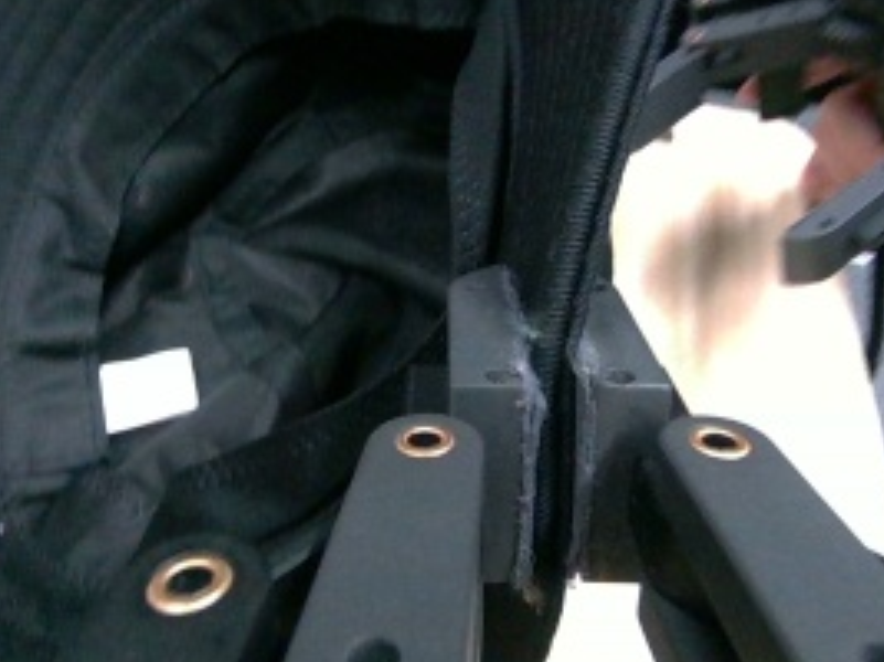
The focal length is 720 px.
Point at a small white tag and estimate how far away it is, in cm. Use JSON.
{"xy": [150, 385], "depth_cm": 24.4}
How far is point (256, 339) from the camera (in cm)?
25.9
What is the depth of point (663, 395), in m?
0.078
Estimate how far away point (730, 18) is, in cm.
26.1
